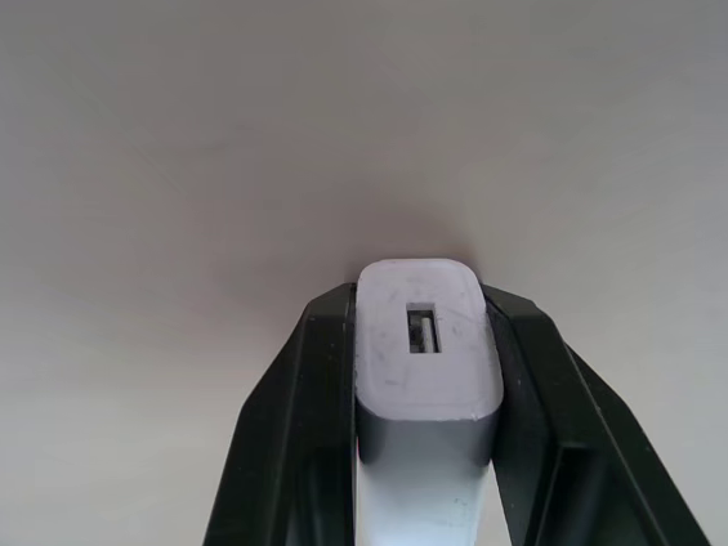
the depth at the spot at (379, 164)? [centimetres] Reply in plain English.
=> Seen from the camera, the spot at (379, 164) lies at a depth of 8.8 centimetres.
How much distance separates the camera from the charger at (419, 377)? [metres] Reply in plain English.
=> The estimated depth of the charger at (419, 377) from the camera is 0.078 metres.
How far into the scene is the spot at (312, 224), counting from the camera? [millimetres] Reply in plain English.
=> From the lens, the spot at (312, 224) is about 95 millimetres away.
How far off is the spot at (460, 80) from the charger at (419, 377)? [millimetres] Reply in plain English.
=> The vector from the charger at (419, 377) to the spot at (460, 80) has a length of 47 millimetres.
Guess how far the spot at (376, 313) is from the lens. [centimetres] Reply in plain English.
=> The distance between the lens and the spot at (376, 313) is 8.7 centimetres.
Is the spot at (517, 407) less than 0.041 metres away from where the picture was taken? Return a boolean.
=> false
